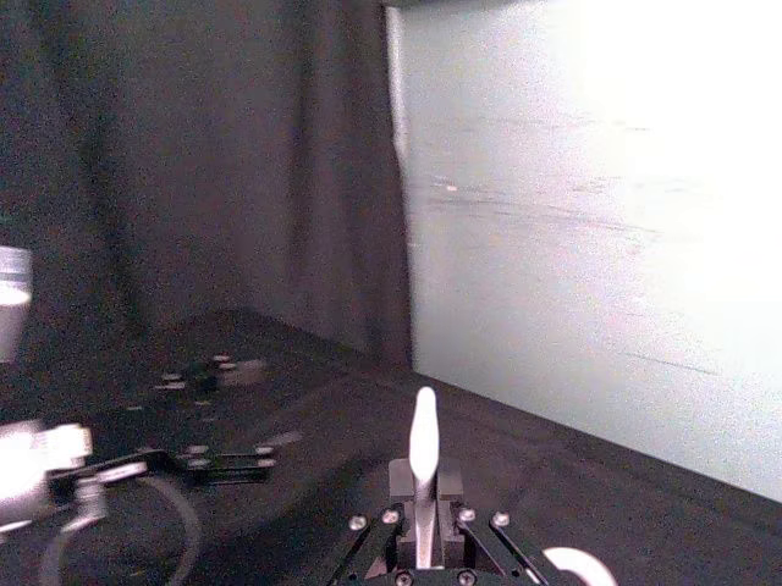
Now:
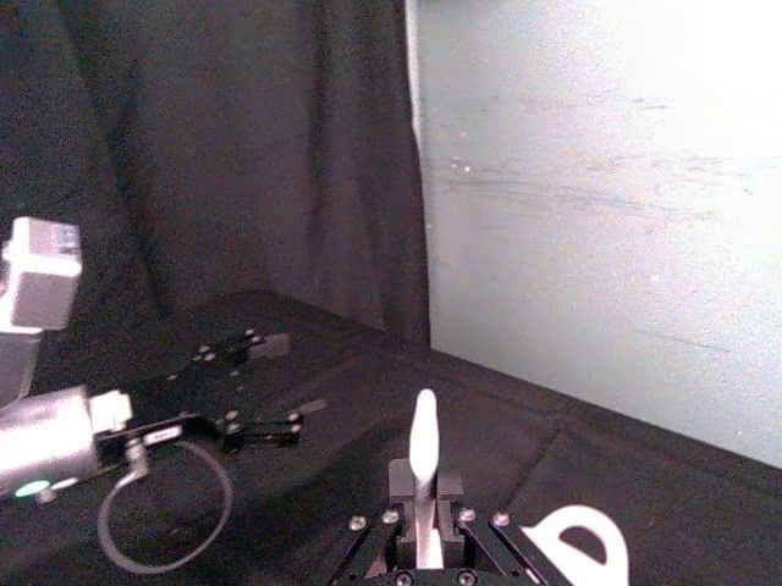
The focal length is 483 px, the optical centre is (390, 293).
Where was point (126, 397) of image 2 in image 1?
[85, 430]
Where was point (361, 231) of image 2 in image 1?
[343, 249]
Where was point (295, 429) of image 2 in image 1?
[266, 463]
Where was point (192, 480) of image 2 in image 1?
[158, 515]
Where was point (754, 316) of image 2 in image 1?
[737, 339]
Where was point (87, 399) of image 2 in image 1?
[39, 434]
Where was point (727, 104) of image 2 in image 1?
[708, 128]
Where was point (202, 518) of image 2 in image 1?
[166, 558]
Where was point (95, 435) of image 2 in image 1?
[48, 473]
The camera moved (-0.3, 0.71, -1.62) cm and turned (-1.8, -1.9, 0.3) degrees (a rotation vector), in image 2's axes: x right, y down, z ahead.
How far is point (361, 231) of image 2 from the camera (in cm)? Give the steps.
Same point in image 1: (343, 249)
Lens distortion: small
With the camera's turn undone = (343, 249) rotated by (1.8, 1.9, -0.3) degrees = (359, 234)
Parallax in y = 234 - 231 = 3 px, too small to triangulate
Estimated depth ≈ 94.3 cm
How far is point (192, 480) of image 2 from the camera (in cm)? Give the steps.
Same point in image 1: (158, 515)
Lens distortion: small
With the camera's turn undone = (158, 515) rotated by (1.8, 1.9, -0.3) degrees = (181, 495)
Parallax in y = 495 - 480 = 15 px
Pixels from centre = 495 - 293 = 202 px
Depth = (focal length * move down - pixels from centre * move ahead) / parallax = (483 * 0.71 - 202 * (-1.62)) / 15 = (342.93 - (-327.24)) / 15 = 670.17 / 15 = 44.7 cm
